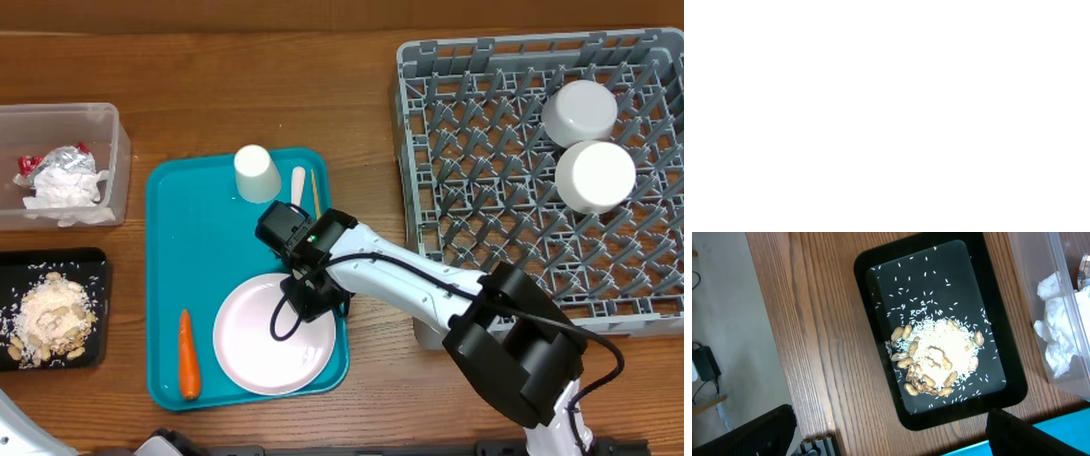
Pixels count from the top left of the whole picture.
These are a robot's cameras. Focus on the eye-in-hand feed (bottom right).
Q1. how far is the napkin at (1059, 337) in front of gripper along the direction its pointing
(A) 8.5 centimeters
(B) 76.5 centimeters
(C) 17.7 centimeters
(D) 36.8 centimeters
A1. C

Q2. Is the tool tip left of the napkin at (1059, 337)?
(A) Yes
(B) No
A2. A

